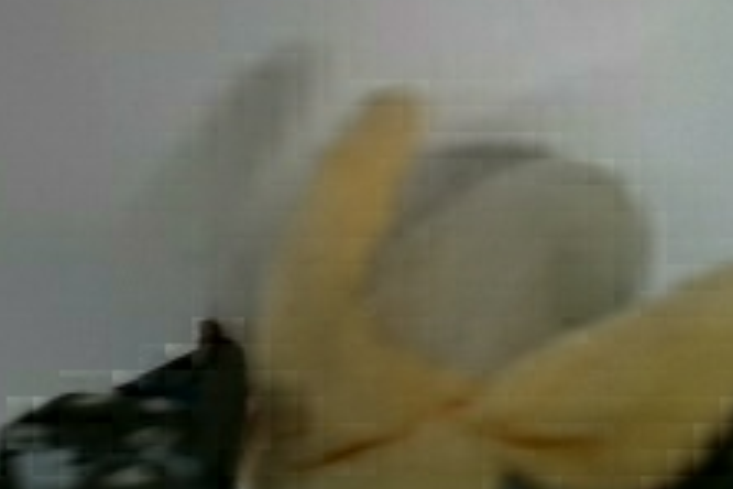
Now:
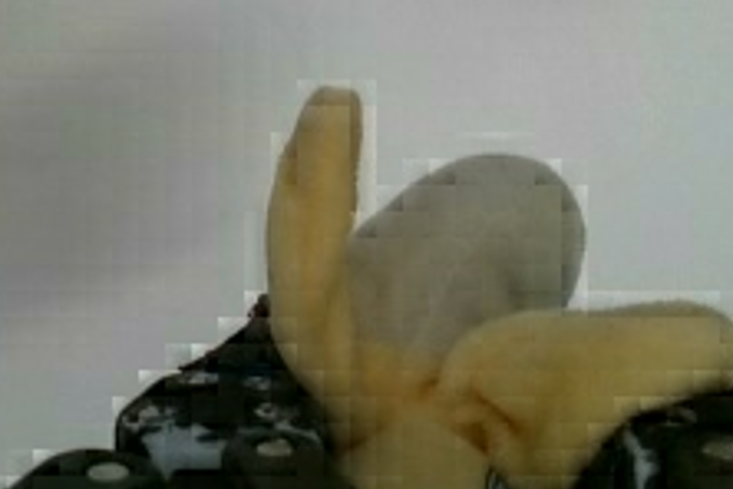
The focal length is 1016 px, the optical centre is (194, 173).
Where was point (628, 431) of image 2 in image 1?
on the gripper
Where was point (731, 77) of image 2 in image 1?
out of view
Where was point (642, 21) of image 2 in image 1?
out of view
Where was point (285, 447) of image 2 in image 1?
on the gripper
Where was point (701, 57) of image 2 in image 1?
out of view
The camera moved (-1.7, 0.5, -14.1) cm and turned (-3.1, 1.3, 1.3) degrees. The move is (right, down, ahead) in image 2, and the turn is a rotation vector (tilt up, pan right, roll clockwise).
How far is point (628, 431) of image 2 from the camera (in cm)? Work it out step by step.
Same point in image 1: it moves with the camera, so can't triangulate
Depth by eye: about 12.5 cm
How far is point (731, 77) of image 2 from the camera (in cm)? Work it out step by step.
Same point in image 1: out of view, so can't triangulate
Depth by eye: about 29.6 cm
